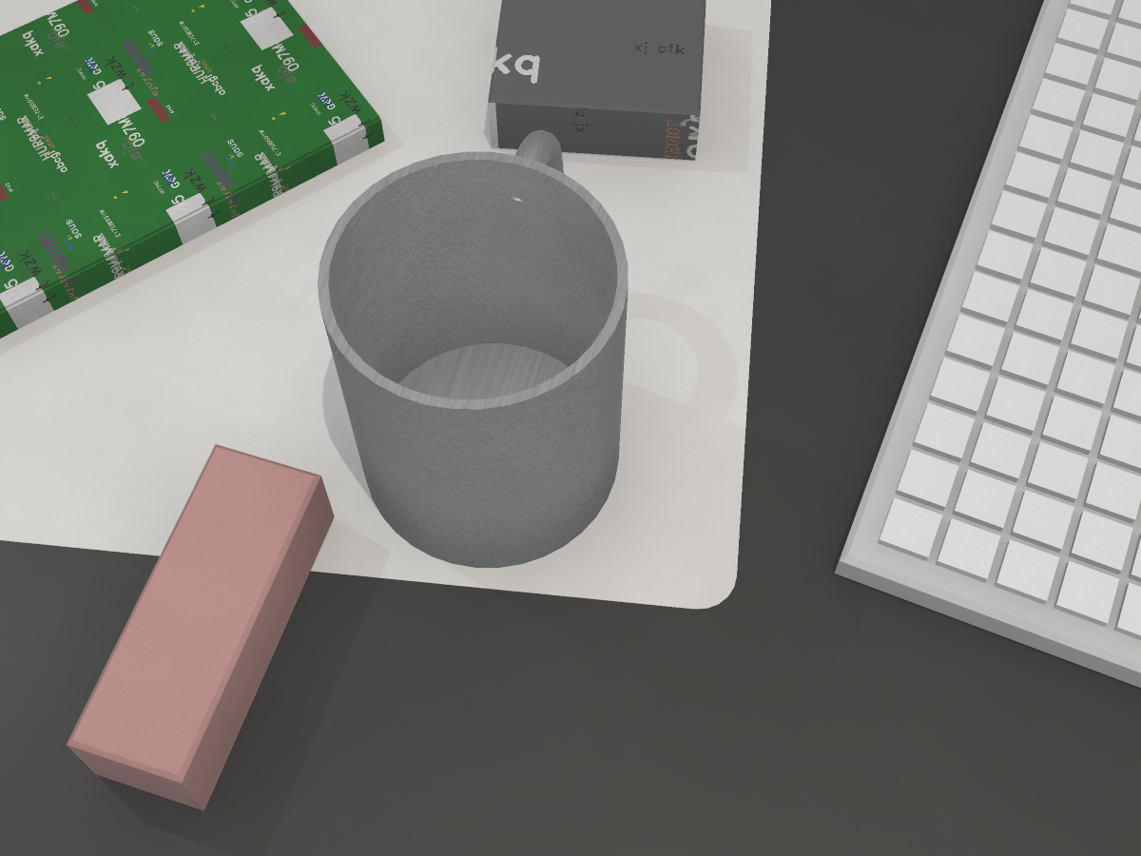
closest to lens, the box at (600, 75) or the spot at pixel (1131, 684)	The spot at pixel (1131, 684).
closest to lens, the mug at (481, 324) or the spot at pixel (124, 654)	The spot at pixel (124, 654).
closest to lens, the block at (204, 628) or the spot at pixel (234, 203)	The block at (204, 628).
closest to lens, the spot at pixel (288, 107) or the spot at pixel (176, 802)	The spot at pixel (176, 802).
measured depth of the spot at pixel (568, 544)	50.1cm.
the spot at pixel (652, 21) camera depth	57.4cm.
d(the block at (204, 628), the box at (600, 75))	24.8cm.
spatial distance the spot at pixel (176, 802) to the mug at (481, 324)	18.3cm.
